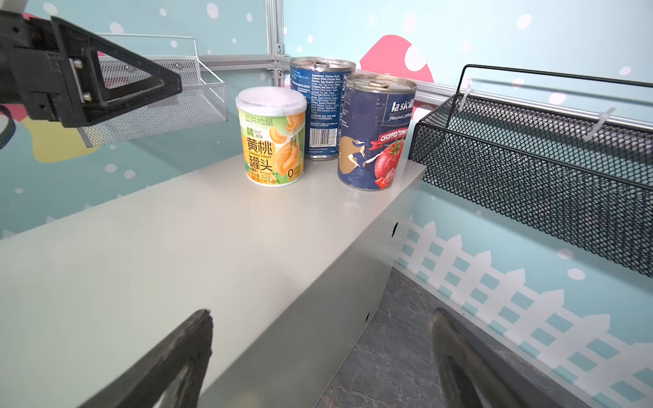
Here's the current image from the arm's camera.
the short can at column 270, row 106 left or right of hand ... Left.
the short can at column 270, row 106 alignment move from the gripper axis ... Left: 5 cm, up: 6 cm.
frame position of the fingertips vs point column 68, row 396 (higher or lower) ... Higher.
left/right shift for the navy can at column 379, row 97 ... Right: 6 cm.
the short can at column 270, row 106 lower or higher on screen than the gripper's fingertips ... Higher.
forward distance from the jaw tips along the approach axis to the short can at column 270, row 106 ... 18 cm.
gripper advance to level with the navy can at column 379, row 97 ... 17 cm.
